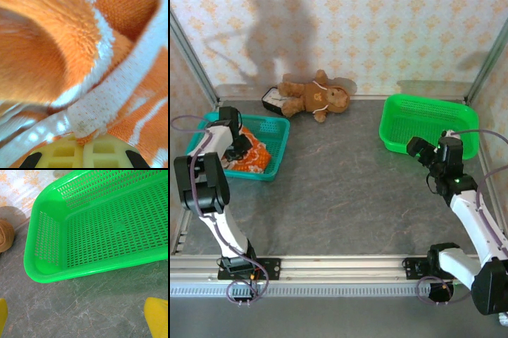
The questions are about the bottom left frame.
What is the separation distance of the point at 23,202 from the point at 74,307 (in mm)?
406

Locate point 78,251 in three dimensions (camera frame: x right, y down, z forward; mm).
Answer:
(-13, -6, 335)

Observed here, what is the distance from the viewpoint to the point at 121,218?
0.33 m

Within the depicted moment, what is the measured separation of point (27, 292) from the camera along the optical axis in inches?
14.16

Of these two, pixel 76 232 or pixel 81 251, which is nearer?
pixel 81 251

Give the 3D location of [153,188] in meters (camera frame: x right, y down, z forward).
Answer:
(0.160, -0.150, 0.322)

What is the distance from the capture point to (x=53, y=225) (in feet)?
1.21

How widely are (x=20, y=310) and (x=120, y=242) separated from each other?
0.30 meters

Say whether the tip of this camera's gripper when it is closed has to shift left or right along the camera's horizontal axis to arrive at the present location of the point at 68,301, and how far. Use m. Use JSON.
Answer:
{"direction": "left", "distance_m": 0.029}

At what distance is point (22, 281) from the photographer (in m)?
0.38

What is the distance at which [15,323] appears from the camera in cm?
33.4

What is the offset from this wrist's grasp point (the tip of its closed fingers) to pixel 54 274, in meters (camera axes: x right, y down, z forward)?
(-0.042, 0.000, 0.129)

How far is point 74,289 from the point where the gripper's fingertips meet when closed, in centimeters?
21.7

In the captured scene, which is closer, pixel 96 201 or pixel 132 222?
pixel 132 222

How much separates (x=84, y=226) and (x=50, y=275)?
0.601ft

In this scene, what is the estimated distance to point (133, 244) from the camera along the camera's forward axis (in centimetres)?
28.8

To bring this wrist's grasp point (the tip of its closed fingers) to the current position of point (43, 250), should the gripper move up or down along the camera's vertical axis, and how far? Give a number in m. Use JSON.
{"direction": "up", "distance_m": 0.042}

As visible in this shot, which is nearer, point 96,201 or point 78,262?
point 78,262

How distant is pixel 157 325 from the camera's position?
8.3 cm

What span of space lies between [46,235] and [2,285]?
0.23 meters

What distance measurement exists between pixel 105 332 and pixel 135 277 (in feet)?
0.38

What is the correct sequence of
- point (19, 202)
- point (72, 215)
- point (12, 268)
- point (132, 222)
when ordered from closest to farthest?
point (132, 222), point (72, 215), point (12, 268), point (19, 202)

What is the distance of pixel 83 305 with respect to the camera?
0.926 ft

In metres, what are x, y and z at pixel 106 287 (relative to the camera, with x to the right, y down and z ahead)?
(0.045, 0.068, 0.279)

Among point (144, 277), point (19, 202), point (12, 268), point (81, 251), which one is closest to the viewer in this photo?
point (144, 277)

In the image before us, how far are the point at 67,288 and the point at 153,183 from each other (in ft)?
1.04

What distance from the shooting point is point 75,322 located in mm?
275
